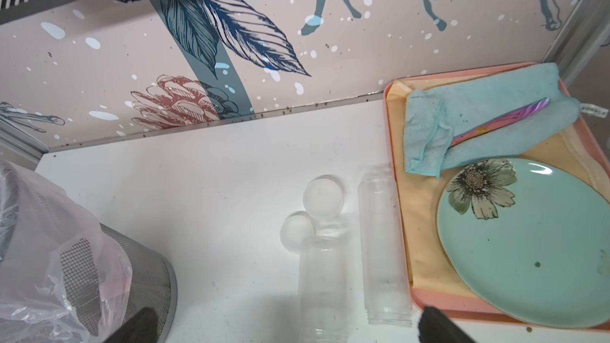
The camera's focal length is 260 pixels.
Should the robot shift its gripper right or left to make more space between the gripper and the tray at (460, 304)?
left
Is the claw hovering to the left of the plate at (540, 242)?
Yes
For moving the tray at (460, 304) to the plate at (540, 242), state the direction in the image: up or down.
up
